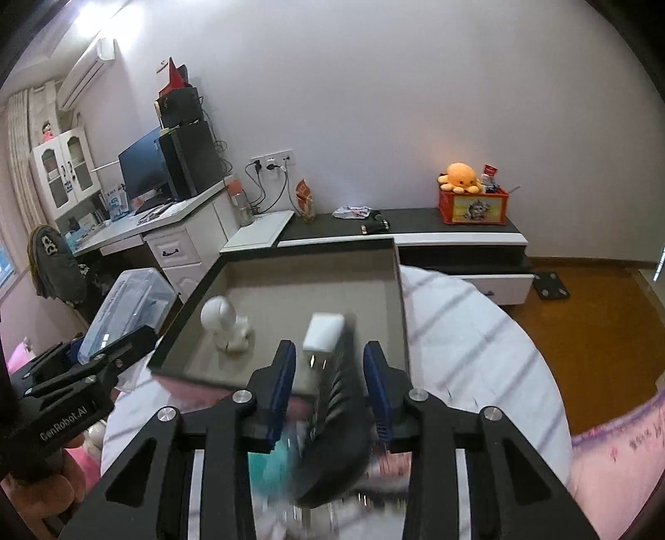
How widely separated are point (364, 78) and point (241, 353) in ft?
4.12

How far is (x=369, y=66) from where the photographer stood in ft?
2.83

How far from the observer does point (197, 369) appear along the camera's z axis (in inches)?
11.34

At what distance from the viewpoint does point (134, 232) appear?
101.3 centimetres

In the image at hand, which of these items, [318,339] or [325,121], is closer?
[318,339]

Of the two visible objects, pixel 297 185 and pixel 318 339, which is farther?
pixel 297 185

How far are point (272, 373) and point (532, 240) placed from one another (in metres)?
1.75

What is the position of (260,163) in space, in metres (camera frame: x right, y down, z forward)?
(-0.370, -0.668, 1.266)

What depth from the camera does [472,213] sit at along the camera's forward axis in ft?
3.36

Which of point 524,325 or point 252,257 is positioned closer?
point 252,257

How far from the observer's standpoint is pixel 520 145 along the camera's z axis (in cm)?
91.3

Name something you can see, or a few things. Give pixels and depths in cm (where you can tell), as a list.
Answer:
- black remote (341, 399)
- white adapter (326, 337): 27.0 cm
- low dark cabinet (416, 231): 108.4 cm

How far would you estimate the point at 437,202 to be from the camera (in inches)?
48.81

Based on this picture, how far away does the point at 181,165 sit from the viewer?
38.86 inches

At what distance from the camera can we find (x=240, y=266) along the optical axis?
412 millimetres

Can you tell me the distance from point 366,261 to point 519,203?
134.7 cm

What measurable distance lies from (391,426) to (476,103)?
1.41m

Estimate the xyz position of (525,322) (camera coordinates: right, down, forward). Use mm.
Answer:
(1002, 191, 1000)
